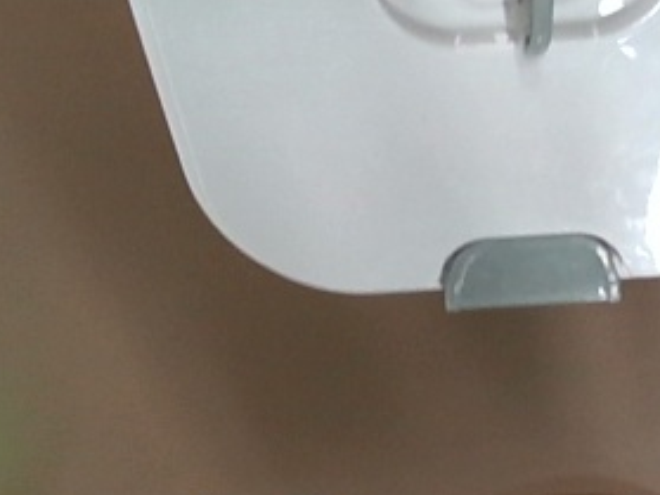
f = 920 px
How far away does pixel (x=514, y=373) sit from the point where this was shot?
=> 0.57 m.
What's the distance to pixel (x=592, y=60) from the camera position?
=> 0.28 m.
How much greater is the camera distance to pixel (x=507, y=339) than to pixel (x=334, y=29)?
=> 0.27 m.
